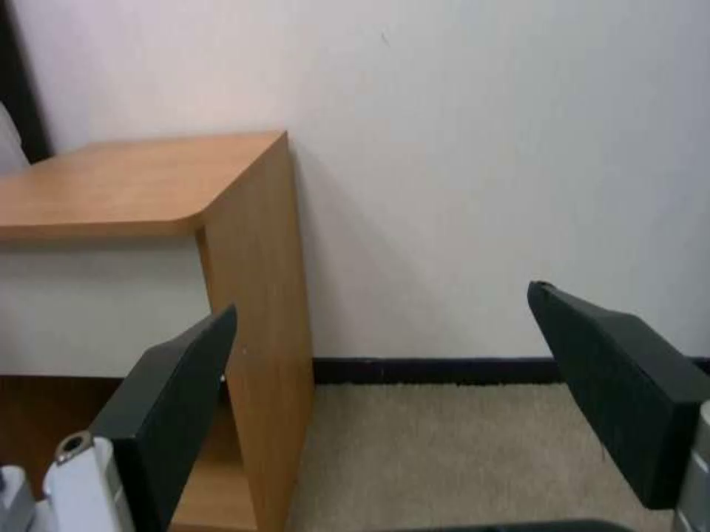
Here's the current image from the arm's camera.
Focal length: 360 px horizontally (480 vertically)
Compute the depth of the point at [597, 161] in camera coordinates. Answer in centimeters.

61.1 centimeters

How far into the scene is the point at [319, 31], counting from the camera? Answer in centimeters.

58.3 centimeters

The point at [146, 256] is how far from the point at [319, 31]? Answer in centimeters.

38.6 centimeters

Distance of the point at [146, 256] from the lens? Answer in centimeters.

37.4 centimeters

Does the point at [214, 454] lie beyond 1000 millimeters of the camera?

No

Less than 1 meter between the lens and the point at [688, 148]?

Yes

